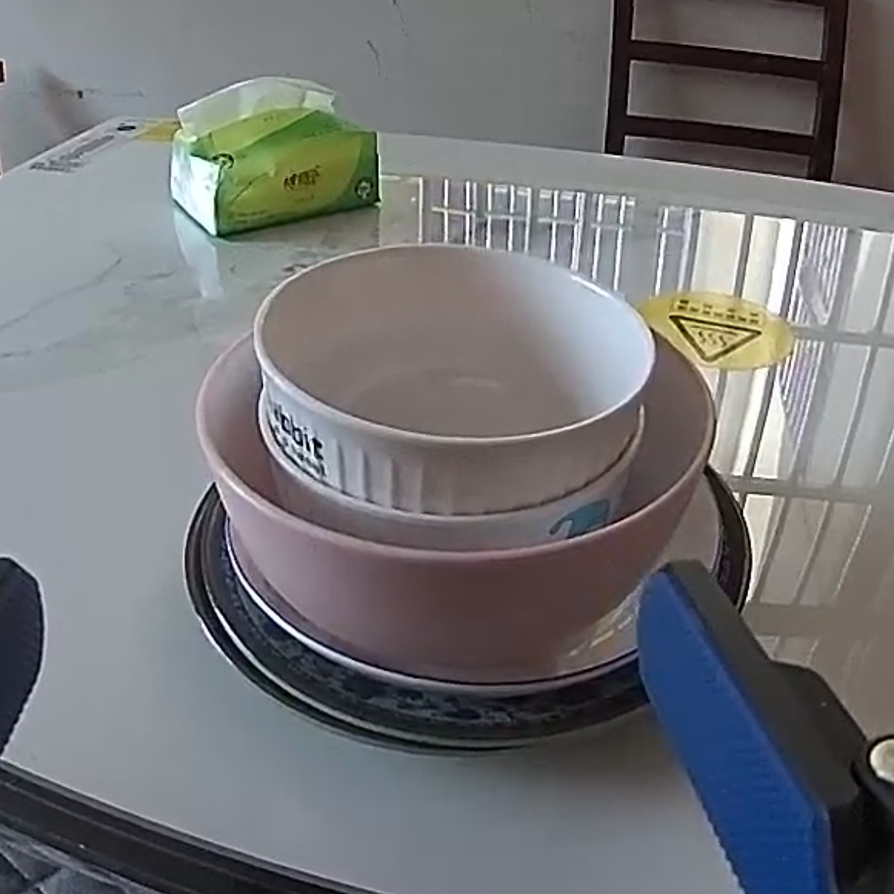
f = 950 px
(1) Planning a pinch grasp: is the green tissue pack at (262, 156) narrower than the 20 cm finger gap? Format: JSON
Solution: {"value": true}
(2) What's the depth to the pink bowl at (450, 614)? [cm] Format: JSON
Solution: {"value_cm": 22.3}
(3) distance from camera to the white bowl at (433, 379)? [cm] Format: JSON
Solution: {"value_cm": 29.9}
(4) Can you estimate how far the yellow warning sticker at (716, 330) is from the pink bowl at (450, 614)? [cm] Format: JSON
Solution: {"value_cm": 35.5}
